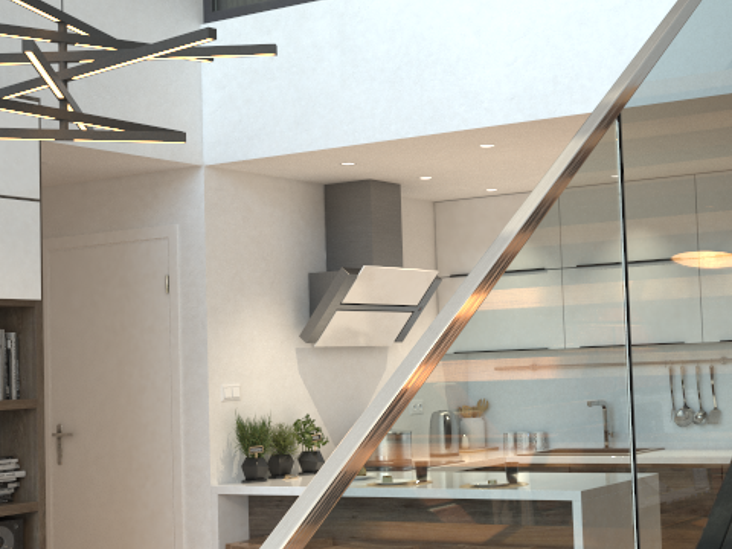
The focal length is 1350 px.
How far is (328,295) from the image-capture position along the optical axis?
23.2 ft

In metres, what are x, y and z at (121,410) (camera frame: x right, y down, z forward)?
(-1.22, 0.69, 6.98)

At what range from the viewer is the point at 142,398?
6.90 metres

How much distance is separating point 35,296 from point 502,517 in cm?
401

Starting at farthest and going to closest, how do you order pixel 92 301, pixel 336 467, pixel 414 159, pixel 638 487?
pixel 92 301 > pixel 414 159 > pixel 638 487 > pixel 336 467

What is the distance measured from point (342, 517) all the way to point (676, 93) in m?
1.12

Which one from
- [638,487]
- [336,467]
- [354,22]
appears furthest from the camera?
[354,22]

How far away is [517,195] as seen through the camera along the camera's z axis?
26.5ft

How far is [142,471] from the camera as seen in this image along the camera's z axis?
6.88 metres

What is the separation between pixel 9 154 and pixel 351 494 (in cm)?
421

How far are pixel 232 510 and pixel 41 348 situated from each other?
164 cm

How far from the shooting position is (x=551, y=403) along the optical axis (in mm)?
1770

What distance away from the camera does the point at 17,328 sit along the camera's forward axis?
5.47 metres

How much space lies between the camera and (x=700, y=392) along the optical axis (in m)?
2.20

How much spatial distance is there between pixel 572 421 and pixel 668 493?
0.34m

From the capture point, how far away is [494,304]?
1.67m

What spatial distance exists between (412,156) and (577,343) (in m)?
4.78

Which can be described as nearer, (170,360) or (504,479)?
(504,479)

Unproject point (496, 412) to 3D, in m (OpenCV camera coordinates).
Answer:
(0.16, 0.17, 1.65)

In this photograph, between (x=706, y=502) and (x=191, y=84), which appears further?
(x=191, y=84)

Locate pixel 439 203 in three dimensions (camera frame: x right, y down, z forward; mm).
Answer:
(462, -440, 8398)

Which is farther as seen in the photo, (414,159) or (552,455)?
(414,159)

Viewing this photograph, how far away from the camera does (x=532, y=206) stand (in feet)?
5.76
